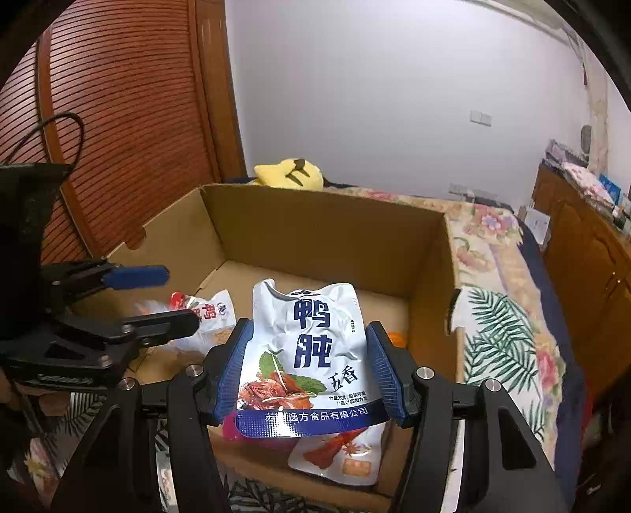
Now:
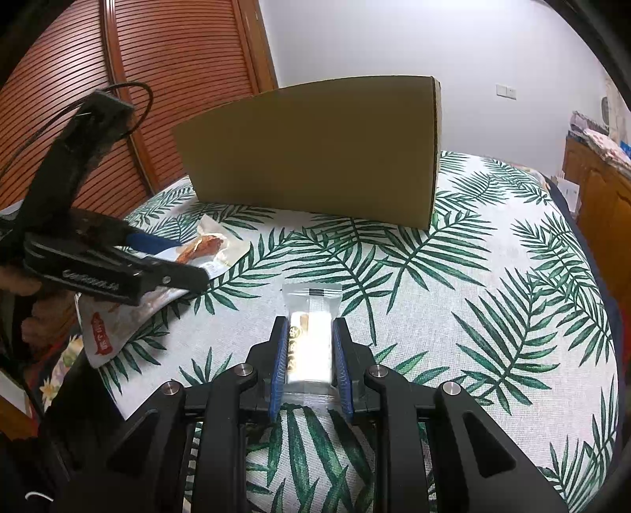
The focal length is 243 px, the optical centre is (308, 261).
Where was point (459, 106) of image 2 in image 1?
[429, 132]
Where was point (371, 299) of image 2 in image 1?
out of view
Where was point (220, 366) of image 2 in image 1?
out of view
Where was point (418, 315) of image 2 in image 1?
out of view
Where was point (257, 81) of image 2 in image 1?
[208, 108]
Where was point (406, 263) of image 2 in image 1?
out of view
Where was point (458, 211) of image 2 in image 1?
hidden
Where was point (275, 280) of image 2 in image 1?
out of view
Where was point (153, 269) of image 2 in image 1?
moved
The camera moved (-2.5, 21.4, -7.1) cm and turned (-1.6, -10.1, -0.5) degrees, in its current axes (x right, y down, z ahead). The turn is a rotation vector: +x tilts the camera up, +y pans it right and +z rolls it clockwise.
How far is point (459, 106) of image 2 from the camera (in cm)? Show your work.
Match in image 1: (429, 132)
Lens distortion: too large to triangulate
Depth by eye ≈ 131.2 cm
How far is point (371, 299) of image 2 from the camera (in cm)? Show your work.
Match in image 1: out of view, so can't triangulate
Depth by eye ≈ 14.6 cm
